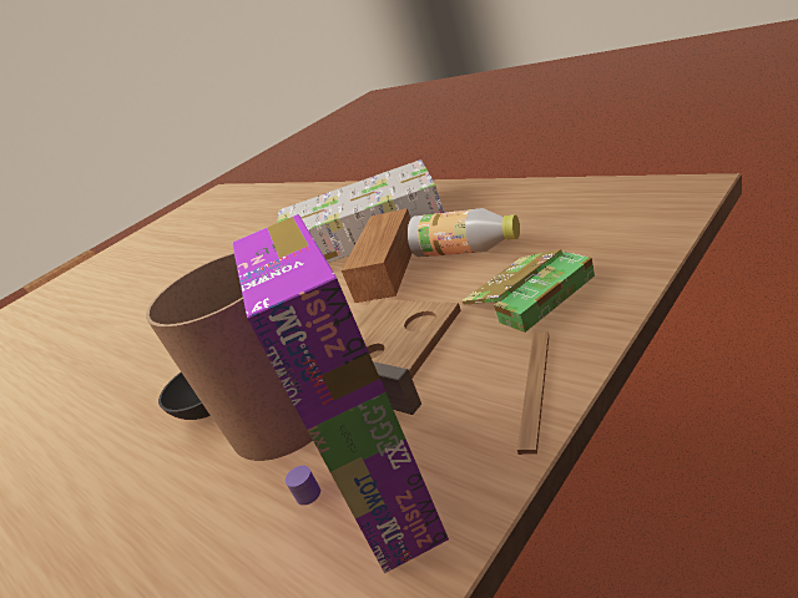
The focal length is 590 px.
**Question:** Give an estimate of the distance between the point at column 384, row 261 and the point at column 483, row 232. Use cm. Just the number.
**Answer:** 13

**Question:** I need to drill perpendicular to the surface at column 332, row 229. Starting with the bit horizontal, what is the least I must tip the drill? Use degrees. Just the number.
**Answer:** 1

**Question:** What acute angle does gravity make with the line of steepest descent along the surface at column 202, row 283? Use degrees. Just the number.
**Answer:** 0

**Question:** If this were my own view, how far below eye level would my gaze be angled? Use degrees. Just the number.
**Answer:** 29

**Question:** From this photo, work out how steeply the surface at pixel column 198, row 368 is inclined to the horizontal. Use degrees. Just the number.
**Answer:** 89

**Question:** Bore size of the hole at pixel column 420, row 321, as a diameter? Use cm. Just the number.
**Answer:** 4

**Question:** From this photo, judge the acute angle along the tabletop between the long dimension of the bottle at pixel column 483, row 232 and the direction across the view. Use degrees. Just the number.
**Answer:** 24

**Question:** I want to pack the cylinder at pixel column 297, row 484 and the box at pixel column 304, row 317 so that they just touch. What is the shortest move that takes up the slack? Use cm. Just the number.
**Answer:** 3

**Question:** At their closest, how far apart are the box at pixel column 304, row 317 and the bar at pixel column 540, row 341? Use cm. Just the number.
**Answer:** 8

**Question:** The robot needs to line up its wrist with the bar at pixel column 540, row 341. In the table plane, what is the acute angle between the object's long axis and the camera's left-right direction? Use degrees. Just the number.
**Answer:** 74

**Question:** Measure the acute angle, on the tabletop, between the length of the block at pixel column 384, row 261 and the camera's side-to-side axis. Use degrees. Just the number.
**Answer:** 78

